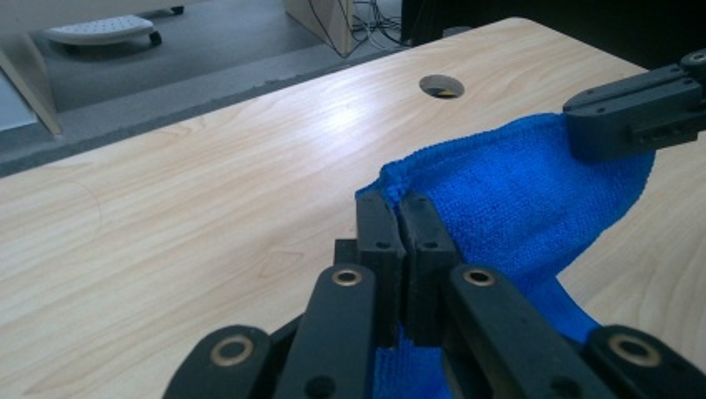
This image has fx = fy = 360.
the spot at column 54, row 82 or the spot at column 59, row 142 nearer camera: the spot at column 59, row 142
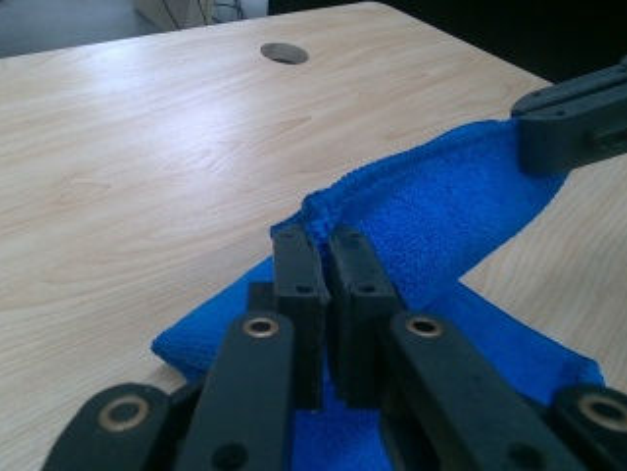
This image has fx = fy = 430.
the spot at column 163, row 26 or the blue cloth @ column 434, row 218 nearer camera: the blue cloth @ column 434, row 218
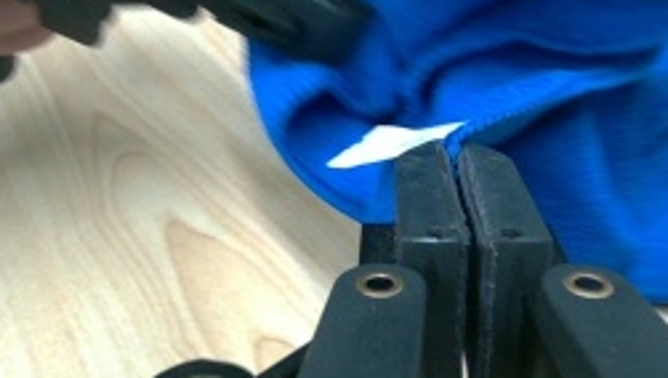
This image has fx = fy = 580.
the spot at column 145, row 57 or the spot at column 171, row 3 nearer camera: the spot at column 171, row 3
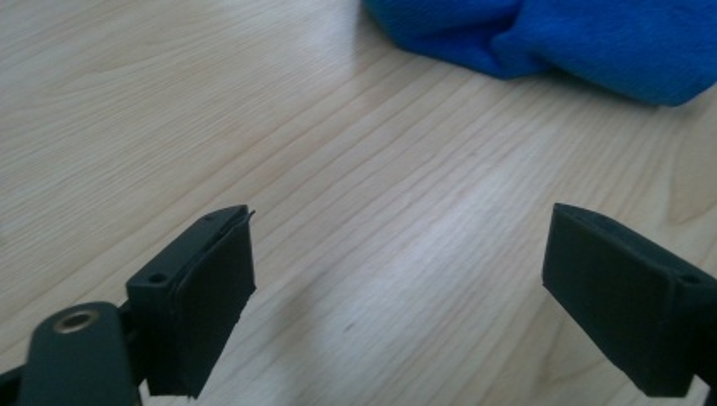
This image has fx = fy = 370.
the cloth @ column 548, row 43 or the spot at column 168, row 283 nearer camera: the spot at column 168, row 283
